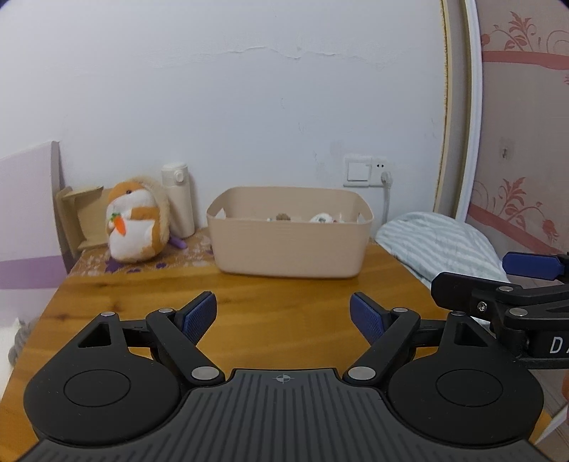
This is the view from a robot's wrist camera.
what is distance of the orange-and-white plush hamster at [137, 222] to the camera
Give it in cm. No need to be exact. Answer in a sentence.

The orange-and-white plush hamster at [137, 222] has a depth from the camera of 48 centimeters.

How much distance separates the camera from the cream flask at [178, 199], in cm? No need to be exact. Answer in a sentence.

The z-distance from the camera to the cream flask at [178, 199] is 60 centimeters.

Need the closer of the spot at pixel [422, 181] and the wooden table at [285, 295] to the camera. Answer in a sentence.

Between the spot at pixel [422, 181] and the wooden table at [285, 295], the lens is nearest to the wooden table at [285, 295].

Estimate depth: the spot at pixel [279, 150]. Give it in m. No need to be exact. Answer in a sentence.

The range from the camera to the spot at pixel [279, 150] is 0.68 meters.

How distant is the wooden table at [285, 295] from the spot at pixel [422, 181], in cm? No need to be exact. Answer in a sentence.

The Euclidean distance from the spot at pixel [422, 181] to the wooden table at [285, 295] measures 66 centimeters.

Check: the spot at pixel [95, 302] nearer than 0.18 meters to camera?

no

